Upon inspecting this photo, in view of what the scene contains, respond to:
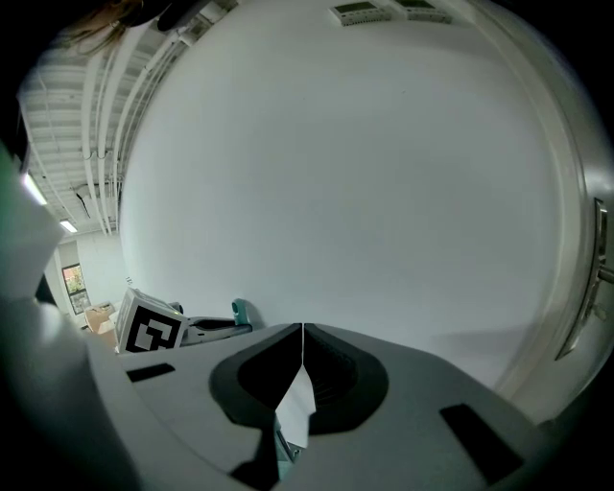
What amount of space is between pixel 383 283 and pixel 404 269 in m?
0.026

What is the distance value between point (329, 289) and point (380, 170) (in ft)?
0.462

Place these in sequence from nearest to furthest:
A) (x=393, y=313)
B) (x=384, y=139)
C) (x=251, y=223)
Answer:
1. (x=384, y=139)
2. (x=393, y=313)
3. (x=251, y=223)

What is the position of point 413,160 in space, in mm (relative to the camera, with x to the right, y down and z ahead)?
(105, -85, 109)

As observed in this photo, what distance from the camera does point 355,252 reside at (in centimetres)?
14.9

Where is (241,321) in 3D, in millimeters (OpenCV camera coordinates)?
(-111, 128, 220)

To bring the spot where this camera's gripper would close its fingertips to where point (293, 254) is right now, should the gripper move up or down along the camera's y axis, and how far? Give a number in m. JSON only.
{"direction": "up", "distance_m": 0.044}

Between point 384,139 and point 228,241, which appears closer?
point 384,139

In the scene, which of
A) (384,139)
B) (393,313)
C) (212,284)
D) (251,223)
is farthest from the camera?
(212,284)

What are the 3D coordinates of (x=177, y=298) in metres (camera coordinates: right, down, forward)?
(-0.382, 0.153, 0.335)

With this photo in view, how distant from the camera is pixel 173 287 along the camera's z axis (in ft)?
1.105

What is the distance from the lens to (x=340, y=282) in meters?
0.160

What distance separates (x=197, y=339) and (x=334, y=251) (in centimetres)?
21.0

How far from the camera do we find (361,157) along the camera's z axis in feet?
0.424

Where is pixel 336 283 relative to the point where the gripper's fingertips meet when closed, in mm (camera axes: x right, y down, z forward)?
(42, -11, 56)

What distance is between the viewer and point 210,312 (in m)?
0.277

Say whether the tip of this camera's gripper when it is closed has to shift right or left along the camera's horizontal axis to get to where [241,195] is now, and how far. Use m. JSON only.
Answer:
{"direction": "left", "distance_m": 0.089}

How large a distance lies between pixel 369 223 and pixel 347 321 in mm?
119

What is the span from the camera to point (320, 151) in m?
0.143

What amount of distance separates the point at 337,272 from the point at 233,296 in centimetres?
19.4

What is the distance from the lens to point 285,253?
183 mm

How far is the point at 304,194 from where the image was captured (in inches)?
6.29

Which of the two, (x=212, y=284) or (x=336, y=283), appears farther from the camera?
(x=212, y=284)

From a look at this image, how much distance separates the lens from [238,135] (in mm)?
184

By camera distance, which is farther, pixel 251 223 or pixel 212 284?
pixel 212 284

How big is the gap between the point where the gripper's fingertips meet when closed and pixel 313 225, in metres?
0.097

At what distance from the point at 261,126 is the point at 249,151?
0.040 metres
